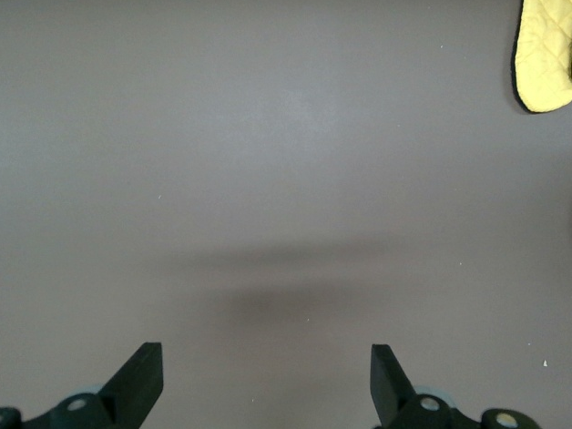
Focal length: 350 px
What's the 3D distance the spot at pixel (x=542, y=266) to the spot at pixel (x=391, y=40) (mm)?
419 mm
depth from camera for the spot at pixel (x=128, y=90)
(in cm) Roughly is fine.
51 cm
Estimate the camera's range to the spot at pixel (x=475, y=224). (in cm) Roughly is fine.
54 cm
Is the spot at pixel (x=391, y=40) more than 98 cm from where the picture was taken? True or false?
false
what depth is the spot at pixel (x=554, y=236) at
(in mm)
539 mm
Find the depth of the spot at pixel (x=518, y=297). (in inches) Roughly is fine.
22 in
